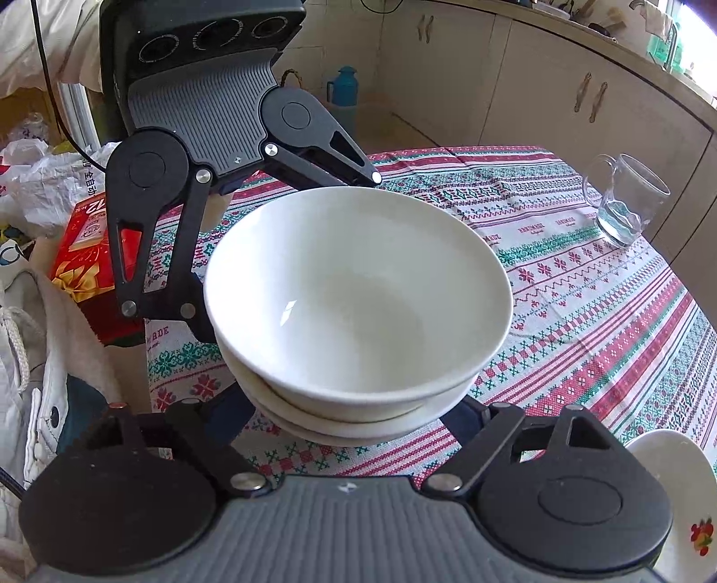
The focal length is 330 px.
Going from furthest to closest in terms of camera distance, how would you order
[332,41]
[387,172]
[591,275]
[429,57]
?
[332,41] > [429,57] > [387,172] > [591,275]

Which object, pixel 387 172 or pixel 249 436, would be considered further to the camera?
pixel 387 172

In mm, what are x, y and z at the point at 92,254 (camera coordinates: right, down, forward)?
(-397, -83, 404)

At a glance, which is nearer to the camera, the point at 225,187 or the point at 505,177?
the point at 225,187

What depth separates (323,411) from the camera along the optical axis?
8.8 cm

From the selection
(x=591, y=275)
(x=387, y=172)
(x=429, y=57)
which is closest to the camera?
(x=591, y=275)

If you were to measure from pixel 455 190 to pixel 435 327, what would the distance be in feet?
0.80

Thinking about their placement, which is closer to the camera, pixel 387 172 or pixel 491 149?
pixel 387 172

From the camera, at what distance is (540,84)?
74.9 cm

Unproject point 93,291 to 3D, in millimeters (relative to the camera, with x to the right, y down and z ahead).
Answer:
(-340, -23, 354)

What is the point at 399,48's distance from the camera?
125.3cm

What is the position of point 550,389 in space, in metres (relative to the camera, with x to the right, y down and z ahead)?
(0.136, 0.054, 0.188)

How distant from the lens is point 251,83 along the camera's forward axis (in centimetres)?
14.3

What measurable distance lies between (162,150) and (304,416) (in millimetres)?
132

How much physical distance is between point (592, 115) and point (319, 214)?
3.305 feet

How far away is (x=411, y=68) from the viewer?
1.26 meters

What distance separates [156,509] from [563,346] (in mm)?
257

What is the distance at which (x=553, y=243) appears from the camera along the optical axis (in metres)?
0.29

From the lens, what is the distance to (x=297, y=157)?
0.16m

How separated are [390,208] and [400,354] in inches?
2.48

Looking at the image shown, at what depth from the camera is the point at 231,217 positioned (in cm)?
27.2

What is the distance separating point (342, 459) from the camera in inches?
6.29

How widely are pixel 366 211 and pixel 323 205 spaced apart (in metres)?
0.02
